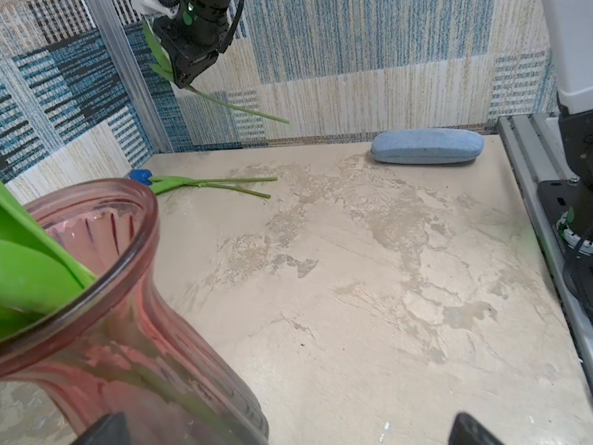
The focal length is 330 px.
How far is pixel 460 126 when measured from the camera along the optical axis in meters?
0.636

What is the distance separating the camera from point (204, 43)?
1.530 ft

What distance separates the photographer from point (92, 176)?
678mm

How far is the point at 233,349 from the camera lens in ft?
1.103

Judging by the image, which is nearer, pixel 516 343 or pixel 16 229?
pixel 16 229

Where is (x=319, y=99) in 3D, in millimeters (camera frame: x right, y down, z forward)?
(43, -226, 679)

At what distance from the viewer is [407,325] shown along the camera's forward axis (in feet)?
1.059

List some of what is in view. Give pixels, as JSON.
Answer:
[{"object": "pink ribbed glass vase", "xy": [145, 346]}]

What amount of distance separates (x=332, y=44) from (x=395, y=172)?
0.252 m

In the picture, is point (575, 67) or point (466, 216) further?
point (466, 216)

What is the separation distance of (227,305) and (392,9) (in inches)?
19.80

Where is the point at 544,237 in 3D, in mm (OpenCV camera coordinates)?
(274, 17, 379)

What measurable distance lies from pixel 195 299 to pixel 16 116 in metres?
0.453

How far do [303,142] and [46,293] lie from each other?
673mm

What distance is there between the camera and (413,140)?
53.4cm

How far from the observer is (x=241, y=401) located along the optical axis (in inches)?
8.41

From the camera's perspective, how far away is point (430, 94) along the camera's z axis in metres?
0.617

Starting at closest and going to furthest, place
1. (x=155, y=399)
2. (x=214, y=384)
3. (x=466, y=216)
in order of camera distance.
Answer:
(x=155, y=399) < (x=214, y=384) < (x=466, y=216)
